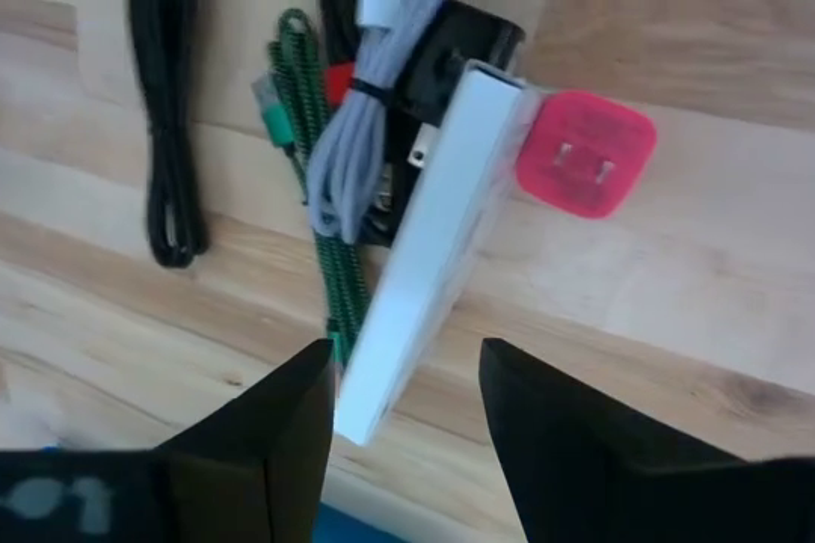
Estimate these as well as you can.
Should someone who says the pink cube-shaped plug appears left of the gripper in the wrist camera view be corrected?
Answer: yes
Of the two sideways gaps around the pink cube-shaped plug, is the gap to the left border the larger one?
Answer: yes
